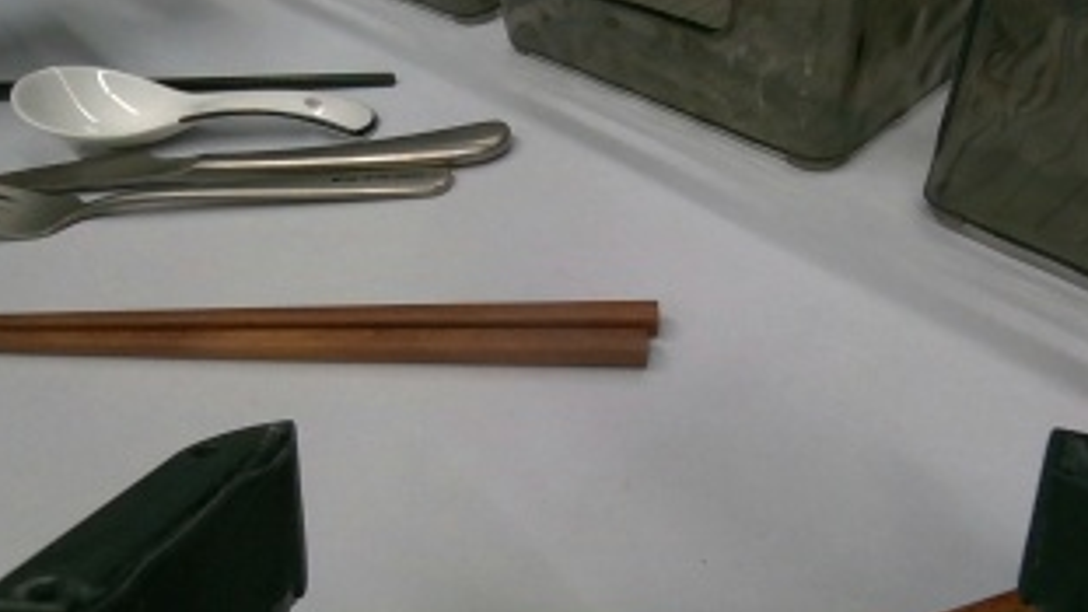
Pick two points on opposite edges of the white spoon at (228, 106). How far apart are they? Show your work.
True span ≈ 12.7 cm
Endpoints: (15, 106), (365, 106)
Span in the image = 365 − 15 = 350 px
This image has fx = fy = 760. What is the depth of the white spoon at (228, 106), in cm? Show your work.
Depth = focal length × true span ÷ span in the image = 760 × 12.7 ÷ 350 = 27.6 cm
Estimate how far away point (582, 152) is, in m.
0.236
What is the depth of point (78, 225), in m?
0.250
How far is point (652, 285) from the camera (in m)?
0.192
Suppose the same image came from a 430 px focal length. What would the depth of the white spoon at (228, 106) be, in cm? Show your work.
Depth = focal length × true span ÷ span in the image = 430 × 12.7 ÷ 350 = 15.6 cm
